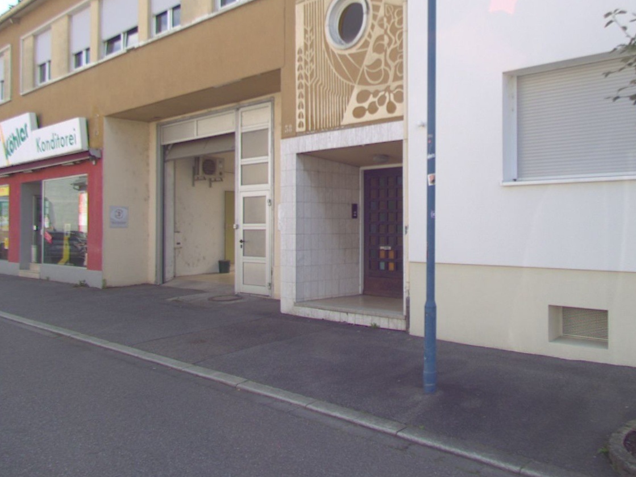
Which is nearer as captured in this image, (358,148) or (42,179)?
(358,148)

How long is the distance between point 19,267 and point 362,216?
1226 cm

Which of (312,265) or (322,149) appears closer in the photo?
(322,149)

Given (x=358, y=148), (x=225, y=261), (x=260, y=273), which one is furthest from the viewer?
(x=225, y=261)

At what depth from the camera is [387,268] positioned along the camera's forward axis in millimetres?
9648

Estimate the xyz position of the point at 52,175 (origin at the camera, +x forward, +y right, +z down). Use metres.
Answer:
(15.94, -6.98, -1.63)

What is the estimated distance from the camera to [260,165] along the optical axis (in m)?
11.5

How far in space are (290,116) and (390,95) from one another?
3.52m

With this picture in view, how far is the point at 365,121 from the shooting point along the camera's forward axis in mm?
8037

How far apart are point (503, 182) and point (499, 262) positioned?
90cm

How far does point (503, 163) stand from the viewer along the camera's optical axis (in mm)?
6299

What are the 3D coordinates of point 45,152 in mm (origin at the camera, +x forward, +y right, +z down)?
(15793, -7097, -2218)

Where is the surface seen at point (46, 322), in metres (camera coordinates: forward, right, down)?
(9.71, -4.31, 1.30)

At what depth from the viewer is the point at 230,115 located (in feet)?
40.0

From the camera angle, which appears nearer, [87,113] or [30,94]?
[87,113]

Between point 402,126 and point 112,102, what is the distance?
8485 mm

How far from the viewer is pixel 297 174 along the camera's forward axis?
905 cm

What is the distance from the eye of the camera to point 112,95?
13522mm

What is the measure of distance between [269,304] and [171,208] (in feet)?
17.0

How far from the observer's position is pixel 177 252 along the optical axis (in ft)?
49.9

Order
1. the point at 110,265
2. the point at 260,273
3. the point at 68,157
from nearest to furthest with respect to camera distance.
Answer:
1. the point at 260,273
2. the point at 110,265
3. the point at 68,157

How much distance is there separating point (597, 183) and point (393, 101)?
10.0 ft

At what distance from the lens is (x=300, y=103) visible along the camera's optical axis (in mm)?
9008
